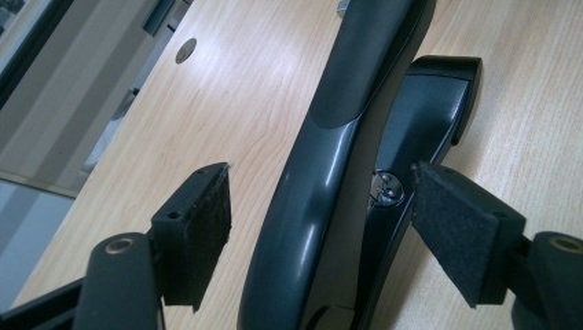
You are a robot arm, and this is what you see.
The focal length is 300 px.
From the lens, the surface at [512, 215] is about 6.7 centimetres away.
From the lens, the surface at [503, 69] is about 18.8 centimetres away.
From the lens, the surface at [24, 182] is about 115.3 centimetres away.
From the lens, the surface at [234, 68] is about 37.0 centimetres away.
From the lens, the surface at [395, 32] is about 12.0 centimetres away.
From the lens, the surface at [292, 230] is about 12.6 centimetres away.
